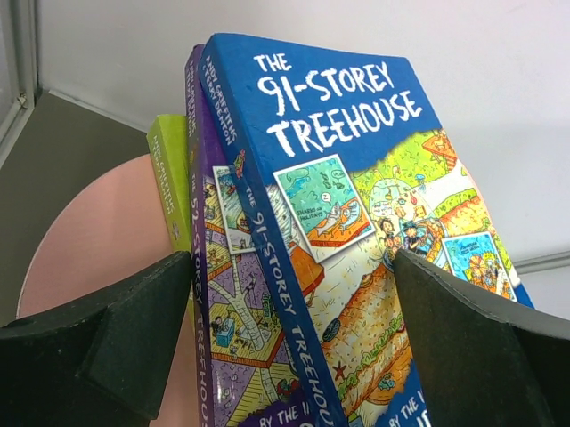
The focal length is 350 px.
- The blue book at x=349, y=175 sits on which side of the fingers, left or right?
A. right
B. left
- A
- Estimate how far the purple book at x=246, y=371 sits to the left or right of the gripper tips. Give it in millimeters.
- Left 16 millimeters
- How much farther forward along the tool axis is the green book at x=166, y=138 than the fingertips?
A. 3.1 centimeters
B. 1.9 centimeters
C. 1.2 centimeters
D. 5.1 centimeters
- D
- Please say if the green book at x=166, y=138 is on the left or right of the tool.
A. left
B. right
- A
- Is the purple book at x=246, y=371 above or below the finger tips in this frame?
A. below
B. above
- A
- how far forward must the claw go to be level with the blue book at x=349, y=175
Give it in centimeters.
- 2.8 centimeters
